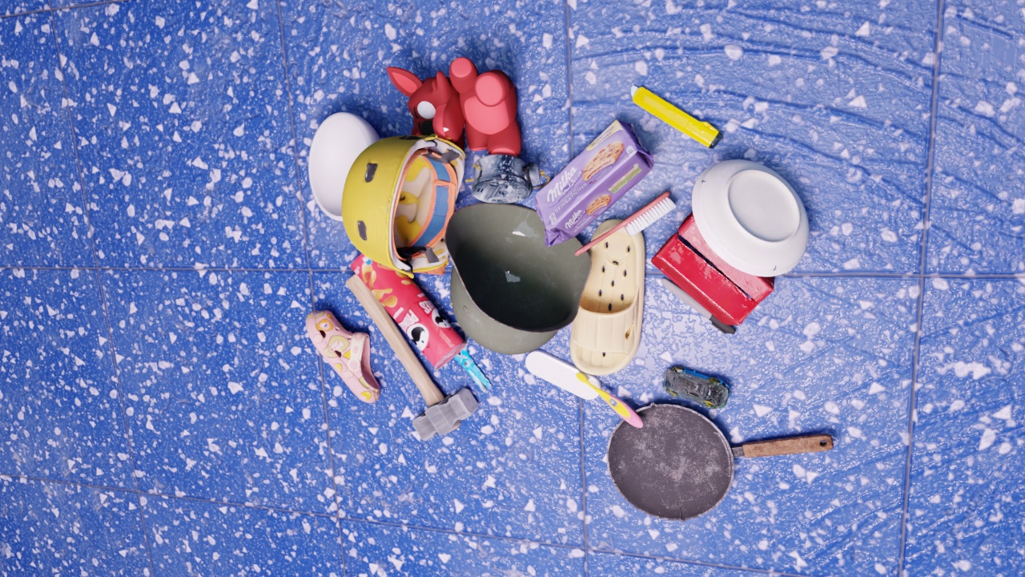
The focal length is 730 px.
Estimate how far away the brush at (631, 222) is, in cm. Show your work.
Edges: (576, 255), (669, 194)
Real size across the line of sight ≈ 16.8 cm
Size in the image = √((669 - 576)² + (255 - 194)²) = 111 px
Distance from the camera = focal length · real size / size in the image = 730 · 16.8 / 111 = 110.5 cm
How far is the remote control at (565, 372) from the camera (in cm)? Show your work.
Edges: (526, 357), (598, 393)
Real size across the line of sight ≈ 13.6 cm
Size in the image = √((598 - 526)² + (393 - 357)²) = 80 px
Distance from the camera = focal length · real size / size in the image = 730 · 13.6 / 80 = 124.1 cm
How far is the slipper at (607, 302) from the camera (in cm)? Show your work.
Edges: (620, 229), (601, 375)
Real size across the line of sight ≈ 23.1 cm
Size in the image = √((620 - 601)² + (375 - 229)²) = 147 px
Distance from the camera = focal length · real size / size in the image = 730 · 23.1 / 147 = 114.7 cm
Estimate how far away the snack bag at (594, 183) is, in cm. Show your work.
Edges: (545, 244), (648, 151)
Real size across the line of sight ≈ 20.9 cm
Size in the image = √((648 - 545)² + (244 - 151)²) = 139 px
Distance from the camera = focal length · real size / size in the image = 730 · 20.9 / 139 = 109.8 cm
